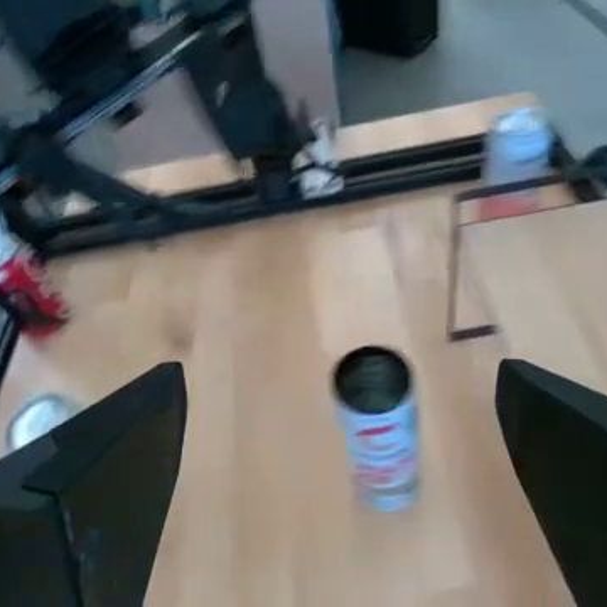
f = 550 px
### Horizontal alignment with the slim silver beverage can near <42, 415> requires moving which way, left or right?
I'd say left.

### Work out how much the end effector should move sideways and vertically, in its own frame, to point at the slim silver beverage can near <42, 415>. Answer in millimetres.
Go 210 millimetres to the left and 184 millimetres down.

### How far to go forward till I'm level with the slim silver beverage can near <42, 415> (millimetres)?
Looks like 285 millimetres.

